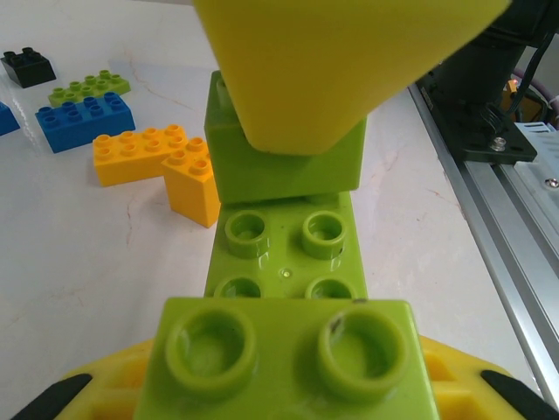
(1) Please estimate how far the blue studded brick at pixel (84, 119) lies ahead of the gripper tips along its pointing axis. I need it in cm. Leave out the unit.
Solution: 19.5
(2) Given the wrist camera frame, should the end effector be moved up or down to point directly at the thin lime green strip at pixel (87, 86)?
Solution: up
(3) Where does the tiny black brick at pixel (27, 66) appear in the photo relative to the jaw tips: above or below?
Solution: above
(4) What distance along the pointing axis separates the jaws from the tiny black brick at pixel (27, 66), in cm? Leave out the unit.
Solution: 27.4
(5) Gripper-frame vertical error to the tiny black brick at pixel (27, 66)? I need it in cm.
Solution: up 5.5
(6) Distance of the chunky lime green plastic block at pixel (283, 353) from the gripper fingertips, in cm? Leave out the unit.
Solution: 4.8
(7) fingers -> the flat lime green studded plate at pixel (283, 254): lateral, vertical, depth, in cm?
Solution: left 0.1; up 3.3; back 0.9
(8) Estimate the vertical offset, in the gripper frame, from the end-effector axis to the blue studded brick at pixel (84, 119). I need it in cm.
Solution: up 2.1
